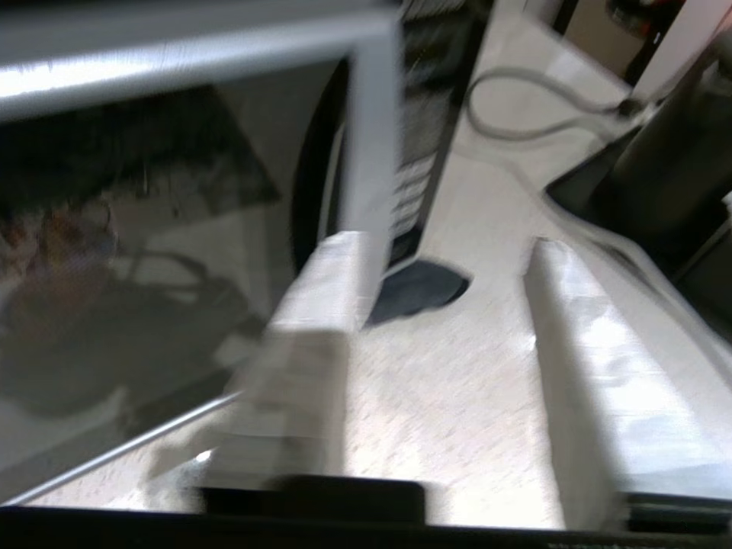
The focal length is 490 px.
<question>Give me the depth of the black appliance at 699,144. (in centimeters) Leave out the unit.</question>
<answer>42.0</answer>
